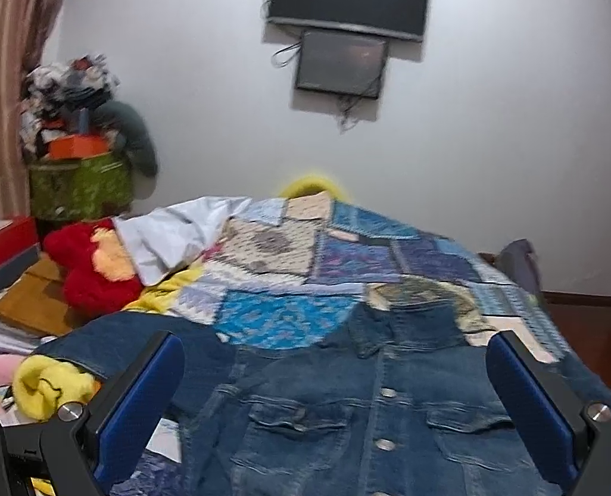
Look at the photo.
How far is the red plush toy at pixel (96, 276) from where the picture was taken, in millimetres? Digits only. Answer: 655
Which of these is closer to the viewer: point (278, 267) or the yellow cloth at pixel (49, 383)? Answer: yellow cloth at pixel (49, 383)
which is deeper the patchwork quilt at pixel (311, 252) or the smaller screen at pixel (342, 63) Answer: smaller screen
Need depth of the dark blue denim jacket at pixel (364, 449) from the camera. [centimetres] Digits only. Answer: 35.2
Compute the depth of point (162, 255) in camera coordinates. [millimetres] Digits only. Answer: 802
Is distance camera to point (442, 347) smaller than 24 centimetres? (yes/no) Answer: no
